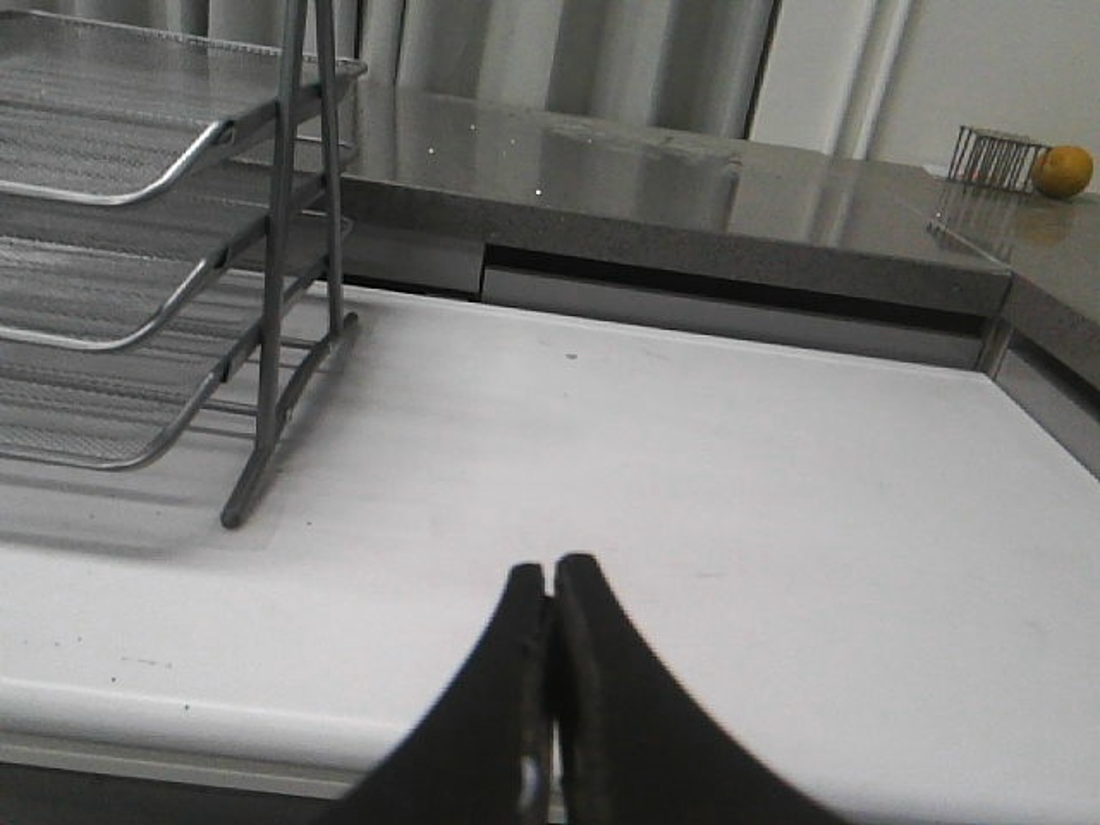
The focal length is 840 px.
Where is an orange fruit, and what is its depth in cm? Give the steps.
Pixel: (1059, 172)
Edge pixels: (1062, 146), (1062, 196)
Size in pixels = 196 - 146 = 50 px
Physical size ~ 6.4 cm
Distance = focal length * physical size / size in pixels = 840 * 6.4 / 50 = 107.5 cm
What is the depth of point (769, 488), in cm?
53.3
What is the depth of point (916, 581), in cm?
46.6
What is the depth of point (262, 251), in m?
0.45
